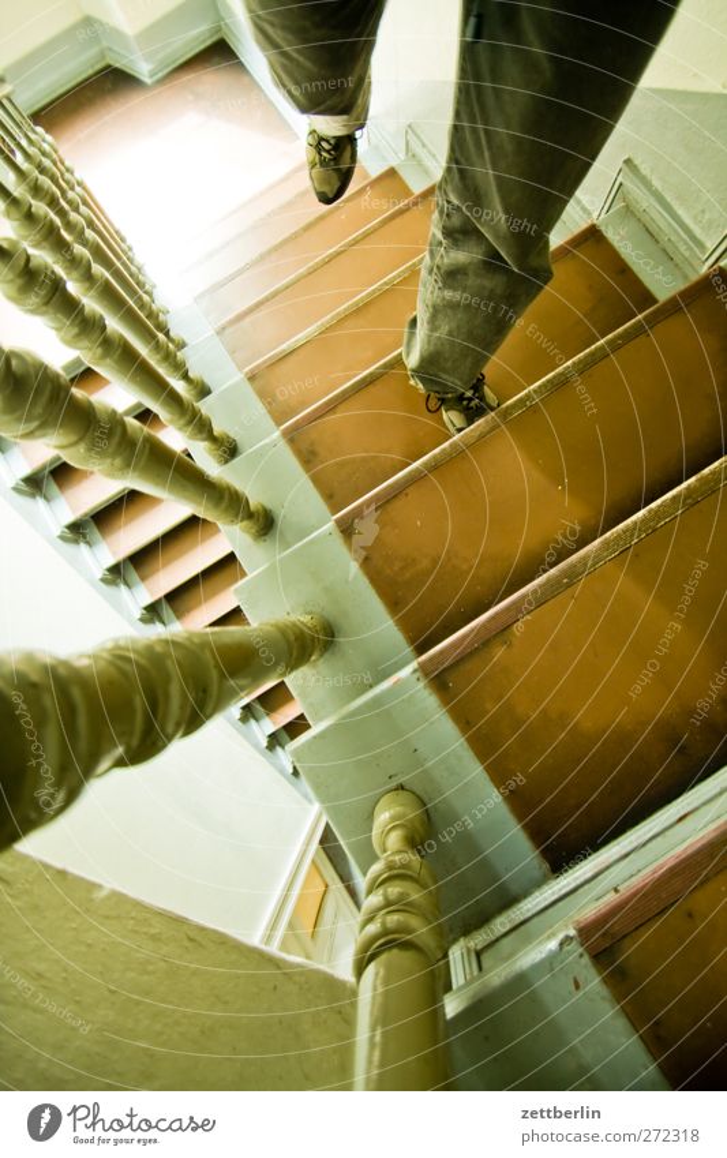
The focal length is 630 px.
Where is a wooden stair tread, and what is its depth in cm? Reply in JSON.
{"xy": [404, 412], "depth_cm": 168.3}
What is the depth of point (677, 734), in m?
1.157
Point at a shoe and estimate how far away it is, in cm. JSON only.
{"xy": [330, 164], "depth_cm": 162.4}
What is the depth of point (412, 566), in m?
1.429
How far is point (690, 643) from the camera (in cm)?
116.2
